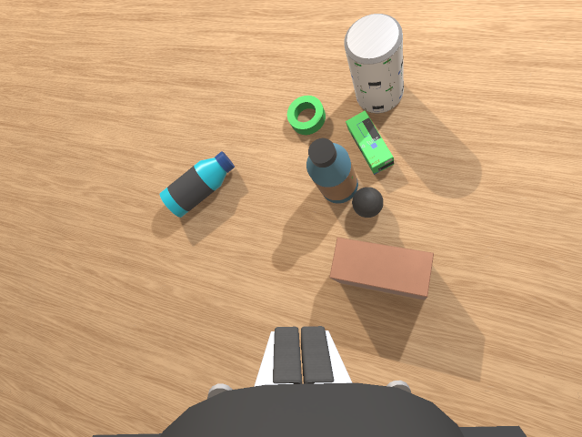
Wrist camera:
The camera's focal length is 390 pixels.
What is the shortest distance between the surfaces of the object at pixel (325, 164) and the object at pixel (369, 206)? 0.2 inches
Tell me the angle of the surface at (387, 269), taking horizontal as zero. 0°
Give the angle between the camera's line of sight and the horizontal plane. 68°
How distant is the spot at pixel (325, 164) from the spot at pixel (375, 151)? 4.4 inches
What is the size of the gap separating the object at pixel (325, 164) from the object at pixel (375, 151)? 0.9 inches
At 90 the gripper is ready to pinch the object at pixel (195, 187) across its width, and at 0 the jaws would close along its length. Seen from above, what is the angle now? 34°
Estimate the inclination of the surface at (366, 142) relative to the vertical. 90°
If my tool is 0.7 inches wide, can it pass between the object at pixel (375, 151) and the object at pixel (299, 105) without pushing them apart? Yes
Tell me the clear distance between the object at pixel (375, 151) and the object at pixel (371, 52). 0.4 inches
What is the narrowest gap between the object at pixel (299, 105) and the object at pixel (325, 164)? 2.5 inches
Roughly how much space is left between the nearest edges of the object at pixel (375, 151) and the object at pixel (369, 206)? 1.0 inches
